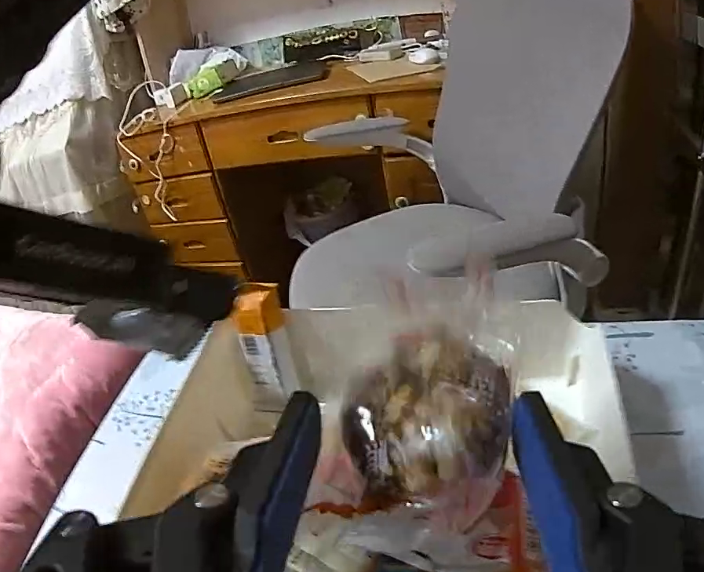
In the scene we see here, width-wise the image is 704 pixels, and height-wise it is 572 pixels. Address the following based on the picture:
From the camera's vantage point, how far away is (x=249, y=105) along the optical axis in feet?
3.808

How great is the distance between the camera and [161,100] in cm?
139.1

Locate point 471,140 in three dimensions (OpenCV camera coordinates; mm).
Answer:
(222, -276, 865)

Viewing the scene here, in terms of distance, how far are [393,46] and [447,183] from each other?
1.891 ft

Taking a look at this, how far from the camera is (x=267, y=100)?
1.142 metres

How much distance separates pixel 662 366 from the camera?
36.8 centimetres

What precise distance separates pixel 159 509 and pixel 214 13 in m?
1.714

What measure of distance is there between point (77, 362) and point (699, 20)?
3.839ft

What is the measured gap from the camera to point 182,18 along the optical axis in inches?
59.28

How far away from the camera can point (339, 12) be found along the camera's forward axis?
4.695 ft

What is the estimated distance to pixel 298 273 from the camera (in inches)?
38.62

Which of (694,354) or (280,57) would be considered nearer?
(694,354)

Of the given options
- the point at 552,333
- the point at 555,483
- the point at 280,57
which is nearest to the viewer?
the point at 555,483

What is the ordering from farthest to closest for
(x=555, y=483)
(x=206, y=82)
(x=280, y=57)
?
(x=280, y=57)
(x=206, y=82)
(x=555, y=483)

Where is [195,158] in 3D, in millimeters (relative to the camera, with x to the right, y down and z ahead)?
(-452, -356, 1295)

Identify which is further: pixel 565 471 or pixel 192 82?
pixel 192 82

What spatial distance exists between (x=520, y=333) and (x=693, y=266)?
0.485 meters

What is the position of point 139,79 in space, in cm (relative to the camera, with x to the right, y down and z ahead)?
(-75.1, -69.2, 143.6)

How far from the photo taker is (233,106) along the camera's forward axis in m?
1.180

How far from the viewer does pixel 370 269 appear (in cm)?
92.7

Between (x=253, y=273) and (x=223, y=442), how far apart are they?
3.874 feet

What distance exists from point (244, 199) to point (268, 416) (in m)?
1.139

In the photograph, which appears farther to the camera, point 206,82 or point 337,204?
point 337,204
